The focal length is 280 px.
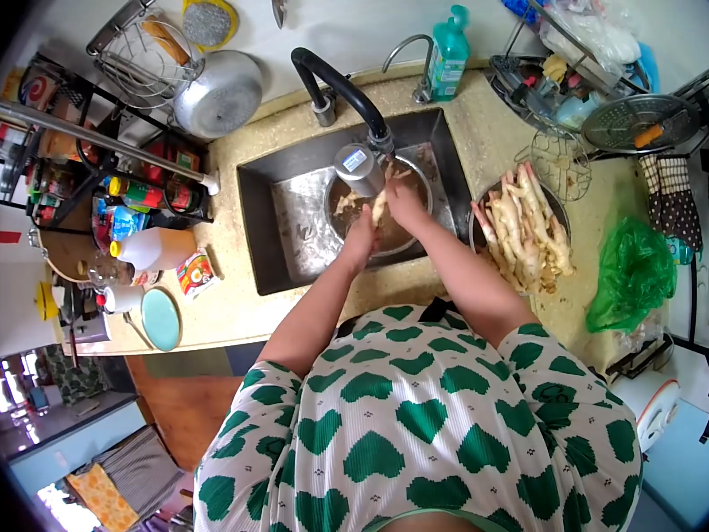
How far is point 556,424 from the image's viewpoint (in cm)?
15.7

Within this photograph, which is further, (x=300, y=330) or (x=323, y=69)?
(x=300, y=330)

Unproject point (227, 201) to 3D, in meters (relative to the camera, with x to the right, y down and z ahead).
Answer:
(-0.337, -0.164, 0.655)

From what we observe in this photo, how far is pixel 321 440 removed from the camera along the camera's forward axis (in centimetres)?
19.9

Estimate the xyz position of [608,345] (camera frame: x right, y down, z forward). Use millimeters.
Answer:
(731, 248, 513)

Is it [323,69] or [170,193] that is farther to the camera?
[170,193]

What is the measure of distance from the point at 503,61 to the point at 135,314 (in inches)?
53.11

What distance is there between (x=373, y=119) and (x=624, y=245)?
0.77m

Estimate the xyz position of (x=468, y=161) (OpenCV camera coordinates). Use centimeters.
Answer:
(26.5, -24.3, 56.9)

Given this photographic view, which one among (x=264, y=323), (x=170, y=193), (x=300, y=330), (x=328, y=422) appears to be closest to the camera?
(x=328, y=422)

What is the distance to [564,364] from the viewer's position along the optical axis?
21.5cm

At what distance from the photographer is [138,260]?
529 mm

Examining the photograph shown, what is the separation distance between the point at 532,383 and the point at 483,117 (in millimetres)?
618

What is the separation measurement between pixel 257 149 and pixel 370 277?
43.9 cm

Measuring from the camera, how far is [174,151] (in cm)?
52.5

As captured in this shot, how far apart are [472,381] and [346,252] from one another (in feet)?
1.06

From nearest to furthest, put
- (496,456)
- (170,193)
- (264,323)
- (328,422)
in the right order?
(496,456)
(328,422)
(170,193)
(264,323)

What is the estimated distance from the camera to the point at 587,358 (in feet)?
1.76

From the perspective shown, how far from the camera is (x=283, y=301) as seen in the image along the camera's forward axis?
641mm

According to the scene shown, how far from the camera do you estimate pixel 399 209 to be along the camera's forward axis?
0.50 meters

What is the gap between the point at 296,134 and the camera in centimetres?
62.2

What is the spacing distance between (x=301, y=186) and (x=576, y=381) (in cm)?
106.0

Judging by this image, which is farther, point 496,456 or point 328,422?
point 328,422
